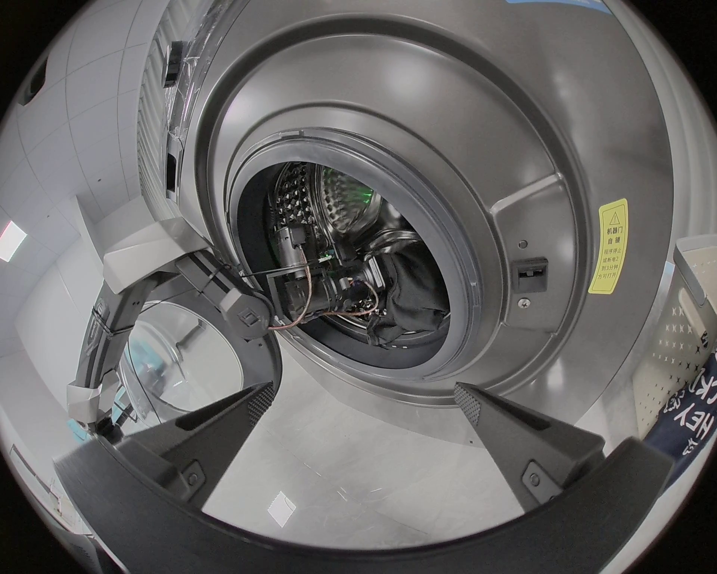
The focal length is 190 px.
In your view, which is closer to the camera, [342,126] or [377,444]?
[342,126]

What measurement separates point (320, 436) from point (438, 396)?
0.489 meters

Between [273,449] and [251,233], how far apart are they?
0.731 m

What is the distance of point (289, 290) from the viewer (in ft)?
0.717

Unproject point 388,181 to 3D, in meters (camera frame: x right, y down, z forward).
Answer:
(0.017, -0.059, 0.101)

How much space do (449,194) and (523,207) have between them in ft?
0.131

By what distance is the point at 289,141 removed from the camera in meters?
0.112

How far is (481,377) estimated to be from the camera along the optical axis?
0.569 feet

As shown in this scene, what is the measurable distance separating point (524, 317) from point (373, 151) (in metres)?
0.145

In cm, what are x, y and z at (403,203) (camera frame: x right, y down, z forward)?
(2.5, -4.8, 10.5)

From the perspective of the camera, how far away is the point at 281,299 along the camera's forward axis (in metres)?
0.219

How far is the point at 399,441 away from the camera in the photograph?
421 mm

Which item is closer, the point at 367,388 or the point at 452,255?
the point at 452,255

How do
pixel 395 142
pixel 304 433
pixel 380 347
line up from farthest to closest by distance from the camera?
1. pixel 304 433
2. pixel 380 347
3. pixel 395 142

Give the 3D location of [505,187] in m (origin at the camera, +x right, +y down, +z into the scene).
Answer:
(0.073, -0.050, 0.076)

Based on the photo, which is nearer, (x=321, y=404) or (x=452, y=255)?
(x=452, y=255)

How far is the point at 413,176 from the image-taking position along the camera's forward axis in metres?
0.094

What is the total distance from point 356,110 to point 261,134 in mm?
89

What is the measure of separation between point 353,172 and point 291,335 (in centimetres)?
36.2

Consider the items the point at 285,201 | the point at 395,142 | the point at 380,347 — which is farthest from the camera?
the point at 380,347

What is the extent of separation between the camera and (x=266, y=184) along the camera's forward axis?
8.01 inches

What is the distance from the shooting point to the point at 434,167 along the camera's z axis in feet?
0.293

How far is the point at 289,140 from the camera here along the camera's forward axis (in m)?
0.112
